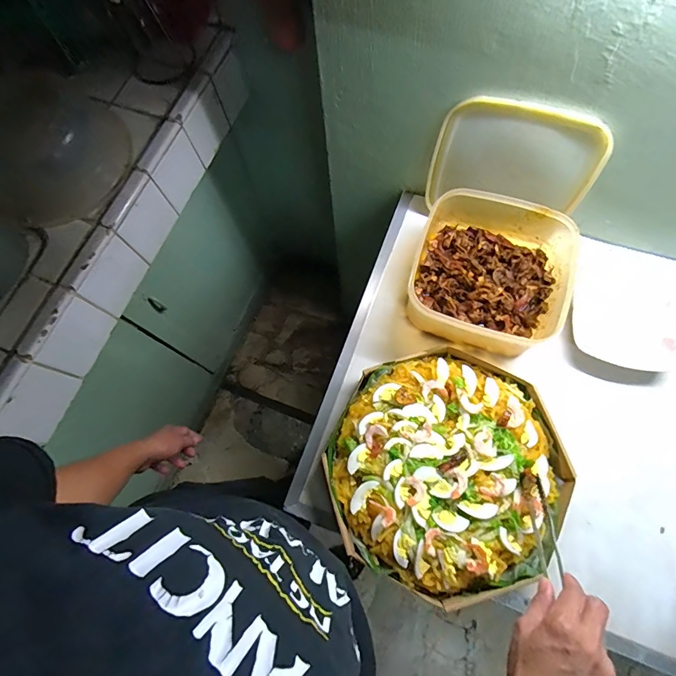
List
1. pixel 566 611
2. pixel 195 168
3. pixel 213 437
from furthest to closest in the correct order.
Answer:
1. pixel 213 437
2. pixel 195 168
3. pixel 566 611

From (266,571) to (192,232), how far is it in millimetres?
794

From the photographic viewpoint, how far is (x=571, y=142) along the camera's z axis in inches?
20.07

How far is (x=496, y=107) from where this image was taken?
1.643 ft

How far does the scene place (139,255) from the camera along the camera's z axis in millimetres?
686

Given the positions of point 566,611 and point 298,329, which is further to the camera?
point 298,329

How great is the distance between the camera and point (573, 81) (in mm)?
445

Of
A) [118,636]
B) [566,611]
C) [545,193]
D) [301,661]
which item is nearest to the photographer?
[118,636]

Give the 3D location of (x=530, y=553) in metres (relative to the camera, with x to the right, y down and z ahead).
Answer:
(0.240, 0.269, 0.494)

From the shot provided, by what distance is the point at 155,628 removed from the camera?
0.626 ft

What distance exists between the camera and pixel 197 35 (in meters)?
0.70

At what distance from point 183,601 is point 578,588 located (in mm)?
373

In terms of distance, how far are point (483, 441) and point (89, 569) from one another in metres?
0.45

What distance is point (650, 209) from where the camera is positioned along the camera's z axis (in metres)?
0.59

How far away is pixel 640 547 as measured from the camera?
52.1cm

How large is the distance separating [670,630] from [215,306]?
1099 millimetres

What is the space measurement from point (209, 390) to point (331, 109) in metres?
0.98

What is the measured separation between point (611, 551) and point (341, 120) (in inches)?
28.04

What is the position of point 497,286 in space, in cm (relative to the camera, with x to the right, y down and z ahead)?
(24.1, -7.8, 59.9)

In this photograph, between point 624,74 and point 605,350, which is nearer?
point 624,74

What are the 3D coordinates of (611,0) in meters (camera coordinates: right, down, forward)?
(0.257, -0.317, 0.373)

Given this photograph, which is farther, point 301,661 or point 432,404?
point 432,404

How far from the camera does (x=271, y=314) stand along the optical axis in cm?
142.0
